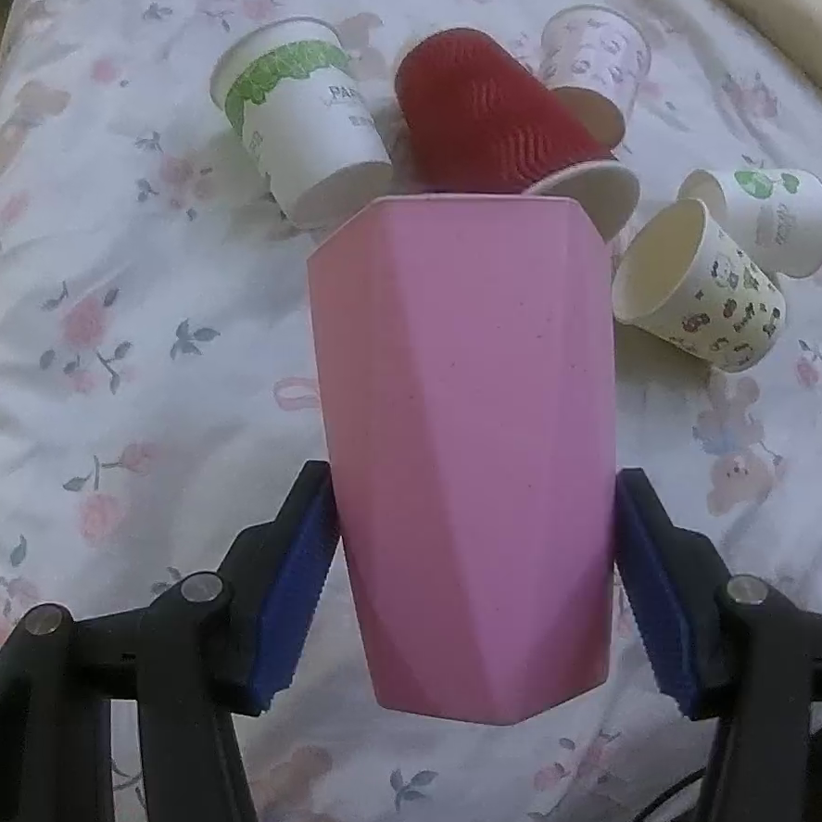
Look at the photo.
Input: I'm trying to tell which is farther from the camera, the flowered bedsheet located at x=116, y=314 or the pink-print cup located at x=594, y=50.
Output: the pink-print cup
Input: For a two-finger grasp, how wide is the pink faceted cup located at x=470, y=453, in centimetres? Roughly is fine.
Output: about 5 centimetres
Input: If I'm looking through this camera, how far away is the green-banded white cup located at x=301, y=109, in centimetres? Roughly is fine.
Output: about 22 centimetres
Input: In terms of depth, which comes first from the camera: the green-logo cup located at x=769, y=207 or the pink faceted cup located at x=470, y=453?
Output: the pink faceted cup
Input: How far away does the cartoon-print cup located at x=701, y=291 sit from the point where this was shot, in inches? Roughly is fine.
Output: about 9 inches
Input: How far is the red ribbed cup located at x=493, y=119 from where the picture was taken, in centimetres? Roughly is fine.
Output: about 23 centimetres
